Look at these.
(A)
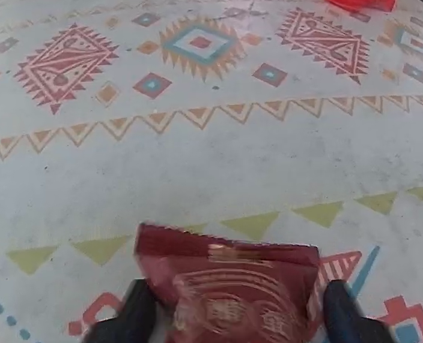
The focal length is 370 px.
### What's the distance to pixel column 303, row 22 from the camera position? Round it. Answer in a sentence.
The estimated depth of pixel column 303, row 22 from the camera is 28 cm.

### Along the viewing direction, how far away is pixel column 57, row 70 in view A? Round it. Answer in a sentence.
Pixel column 57, row 70 in view A appears at a camera distance of 22 cm.

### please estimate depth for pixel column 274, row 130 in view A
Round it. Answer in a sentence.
Relative to the camera, pixel column 274, row 130 in view A sits at a depth of 19 cm.

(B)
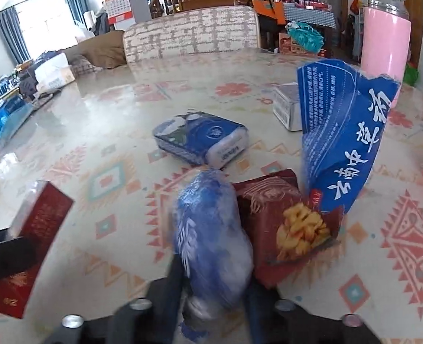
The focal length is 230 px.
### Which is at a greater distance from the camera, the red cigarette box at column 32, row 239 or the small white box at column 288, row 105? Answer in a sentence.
In this photo, of the red cigarette box at column 32, row 239 and the small white box at column 288, row 105, the more distant one is the small white box.

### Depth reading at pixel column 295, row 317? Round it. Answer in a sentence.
From the viewpoint of this photo, pixel column 295, row 317 is 6 cm away.

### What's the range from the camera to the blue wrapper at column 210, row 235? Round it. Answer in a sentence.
In this image, the depth of the blue wrapper at column 210, row 235 is roughly 10 cm.

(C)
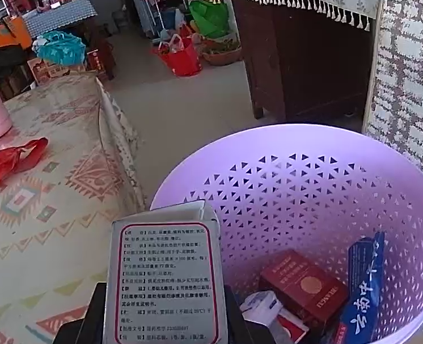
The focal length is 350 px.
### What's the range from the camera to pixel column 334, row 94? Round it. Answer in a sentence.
Measured from the camera, pixel column 334, row 94 is 159 cm away.

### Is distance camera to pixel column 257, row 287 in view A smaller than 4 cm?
no

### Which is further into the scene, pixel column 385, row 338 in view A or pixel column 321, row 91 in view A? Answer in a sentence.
Of pixel column 385, row 338 in view A and pixel column 321, row 91 in view A, the one sitting further away is pixel column 321, row 91 in view A.

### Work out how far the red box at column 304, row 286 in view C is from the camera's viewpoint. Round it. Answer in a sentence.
The red box at column 304, row 286 in view C is at a depth of 34 cm.

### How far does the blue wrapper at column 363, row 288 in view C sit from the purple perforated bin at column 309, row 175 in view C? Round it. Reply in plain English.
Straight-line distance, the purple perforated bin at column 309, row 175 in view C to the blue wrapper at column 363, row 288 in view C: 12 cm.

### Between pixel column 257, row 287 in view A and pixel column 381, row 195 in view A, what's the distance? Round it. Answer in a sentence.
The distance separating pixel column 257, row 287 in view A and pixel column 381, row 195 in view A is roughly 10 cm.

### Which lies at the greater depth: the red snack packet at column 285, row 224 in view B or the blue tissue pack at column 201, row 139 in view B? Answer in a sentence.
Of the red snack packet at column 285, row 224 in view B and the blue tissue pack at column 201, row 139 in view B, the more distant from the viewpoint is the blue tissue pack.

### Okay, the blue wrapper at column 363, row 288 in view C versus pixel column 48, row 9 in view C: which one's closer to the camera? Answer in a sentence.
Looking at the blue wrapper at column 363, row 288 in view C and pixel column 48, row 9 in view C, the camera sits closer to the blue wrapper at column 363, row 288 in view C.

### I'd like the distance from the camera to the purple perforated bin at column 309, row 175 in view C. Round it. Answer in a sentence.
The photo places the purple perforated bin at column 309, row 175 in view C at a depth of 33 cm.

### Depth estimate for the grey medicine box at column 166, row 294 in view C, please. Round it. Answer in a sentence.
The camera is separated from the grey medicine box at column 166, row 294 in view C by 9 cm.

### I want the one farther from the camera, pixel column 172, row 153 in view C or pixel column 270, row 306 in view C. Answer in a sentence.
Between pixel column 270, row 306 in view C and pixel column 172, row 153 in view C, the one that lies farther from the camera is pixel column 172, row 153 in view C.

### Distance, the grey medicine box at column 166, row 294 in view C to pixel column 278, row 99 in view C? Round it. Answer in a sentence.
Measured point to point, the grey medicine box at column 166, row 294 in view C and pixel column 278, row 99 in view C are 154 cm apart.

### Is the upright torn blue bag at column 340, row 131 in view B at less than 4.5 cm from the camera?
no

